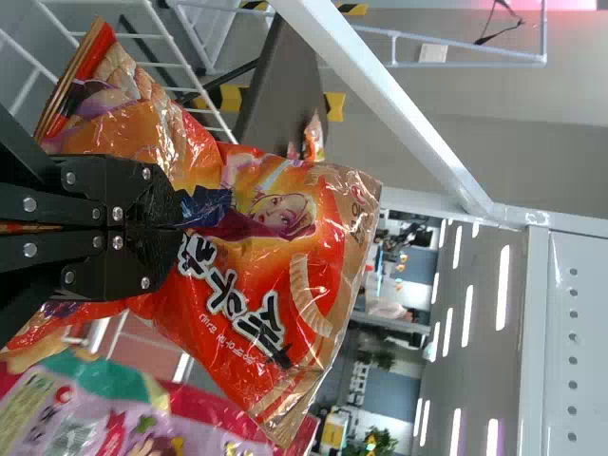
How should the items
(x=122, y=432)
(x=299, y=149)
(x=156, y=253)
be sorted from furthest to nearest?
(x=299, y=149) > (x=122, y=432) > (x=156, y=253)

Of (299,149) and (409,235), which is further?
(409,235)

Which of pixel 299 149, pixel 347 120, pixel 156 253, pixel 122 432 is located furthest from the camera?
pixel 347 120

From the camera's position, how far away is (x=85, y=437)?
22.1cm

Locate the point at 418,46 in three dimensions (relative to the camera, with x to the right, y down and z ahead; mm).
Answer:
(498, -815, 1681)

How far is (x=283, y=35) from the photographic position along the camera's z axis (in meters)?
1.081

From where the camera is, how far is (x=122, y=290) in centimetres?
12.8

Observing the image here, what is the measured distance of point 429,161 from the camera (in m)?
0.247

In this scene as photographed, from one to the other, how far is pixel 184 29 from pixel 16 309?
1.950m

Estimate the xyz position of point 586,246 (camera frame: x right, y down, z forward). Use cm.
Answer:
(21.0, 1.6, 27.9)

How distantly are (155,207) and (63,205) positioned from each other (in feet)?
0.136

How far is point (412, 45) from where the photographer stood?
5.543 feet

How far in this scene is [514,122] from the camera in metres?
1.597

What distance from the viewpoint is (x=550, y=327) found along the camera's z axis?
0.264 meters

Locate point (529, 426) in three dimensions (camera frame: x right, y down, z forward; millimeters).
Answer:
(146, 133, 245)

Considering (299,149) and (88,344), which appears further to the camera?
(299,149)

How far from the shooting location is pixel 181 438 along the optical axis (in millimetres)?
249

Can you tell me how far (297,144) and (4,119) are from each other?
1.261m

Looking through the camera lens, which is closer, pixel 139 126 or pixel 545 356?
pixel 139 126

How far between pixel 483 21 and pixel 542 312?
1.987 m

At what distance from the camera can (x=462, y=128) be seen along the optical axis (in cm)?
163.8

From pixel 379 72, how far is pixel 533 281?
196 mm

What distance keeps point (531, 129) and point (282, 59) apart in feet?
3.721
